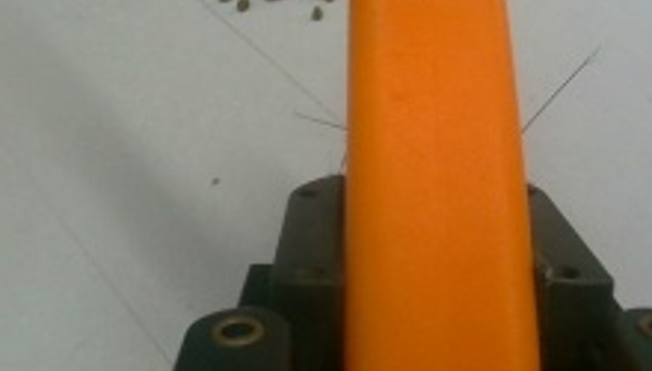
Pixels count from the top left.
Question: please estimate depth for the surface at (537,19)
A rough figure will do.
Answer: 26 centimetres

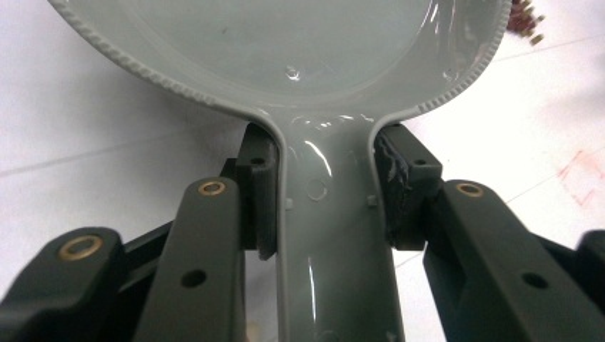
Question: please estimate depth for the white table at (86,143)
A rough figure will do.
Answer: 12 centimetres

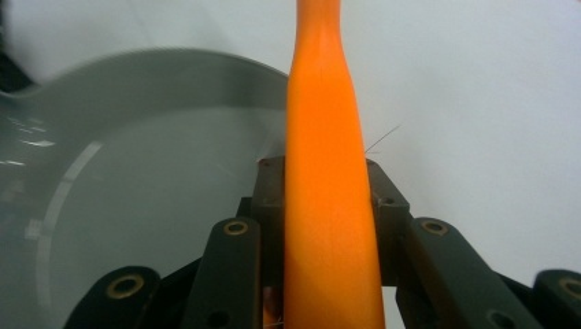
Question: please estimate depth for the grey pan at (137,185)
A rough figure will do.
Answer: 16 centimetres

